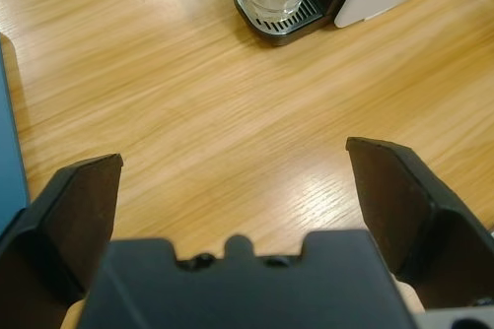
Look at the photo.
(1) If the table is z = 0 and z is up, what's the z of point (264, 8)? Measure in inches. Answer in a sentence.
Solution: Its height is 1.6 in.
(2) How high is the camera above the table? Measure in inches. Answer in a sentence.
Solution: It's 11.1 in up.
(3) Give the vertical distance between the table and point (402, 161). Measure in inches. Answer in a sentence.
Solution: Its height is 8.0 in.
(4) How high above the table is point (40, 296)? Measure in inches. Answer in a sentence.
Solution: It's 7.8 in up.
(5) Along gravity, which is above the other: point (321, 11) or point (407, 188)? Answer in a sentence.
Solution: Point (407, 188) is higher.
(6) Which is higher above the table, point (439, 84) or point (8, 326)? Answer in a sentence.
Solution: Point (8, 326) is higher.
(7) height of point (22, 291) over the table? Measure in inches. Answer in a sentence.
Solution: It's 8.0 in up.
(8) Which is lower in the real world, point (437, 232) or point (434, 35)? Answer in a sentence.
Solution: It's point (434, 35).
